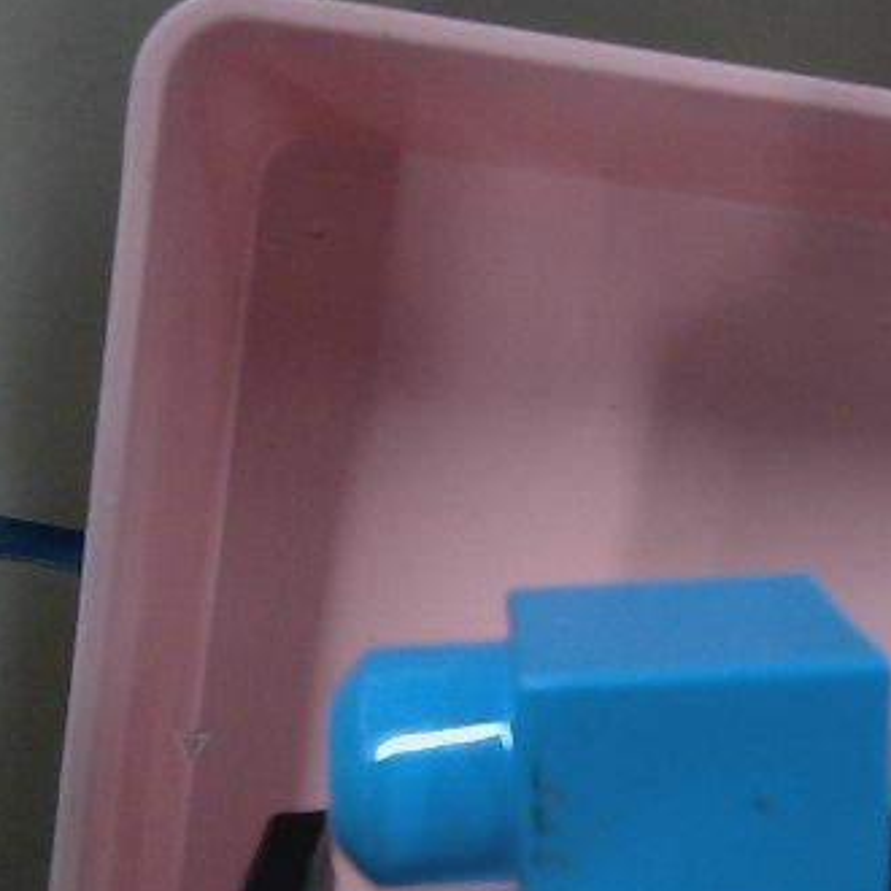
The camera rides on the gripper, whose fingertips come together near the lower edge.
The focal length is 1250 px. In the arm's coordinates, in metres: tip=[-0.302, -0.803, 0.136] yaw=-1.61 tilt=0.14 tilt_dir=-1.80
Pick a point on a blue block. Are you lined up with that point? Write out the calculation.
Blue block: at (665, 757)
Going straight down, the gripper lands at: (611, 857)
Offset right in the picture ≈ 0.002 m
Offset up in the picture ≈ 0.020 m
Picture right, in the arm's axes = (cos(yaw), sin(yaw)) = (cos(-1.61), sin(-1.61)) = (-0.039, -0.999)
Picture up, in the arm's axes = (-sin(yaw), cos(yaw)) = (0.999, -0.039)
Move = offset right × picture right + offset up × picture up = 0.002 × (-0.039, -0.999) + 0.020 × (0.999, -0.039) = (0.020, -0.003) m
Target = tip + move = (-0.302, -0.803) + (0.020, -0.003) = (-0.282, -0.806) m
Length of the move = √(0.020² + (-0.003)²) = 0.02022 m
Lined up (within 0.02 m)? 0.02022 ≥ 0.02, so no
